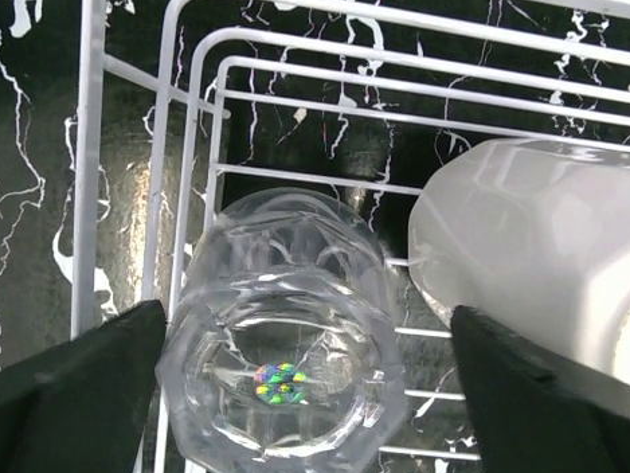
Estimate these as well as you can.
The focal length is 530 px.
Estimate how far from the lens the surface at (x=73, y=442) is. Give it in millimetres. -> Estimated at 91 mm.
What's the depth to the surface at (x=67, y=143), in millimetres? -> About 227 mm from the camera.
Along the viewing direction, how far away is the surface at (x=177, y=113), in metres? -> Looks like 0.229 m.
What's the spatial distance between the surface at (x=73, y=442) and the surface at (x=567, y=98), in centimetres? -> Straight line: 23.9 cm.
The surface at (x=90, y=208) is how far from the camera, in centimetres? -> The depth is 12.5 cm.
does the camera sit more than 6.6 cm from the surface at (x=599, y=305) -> Yes
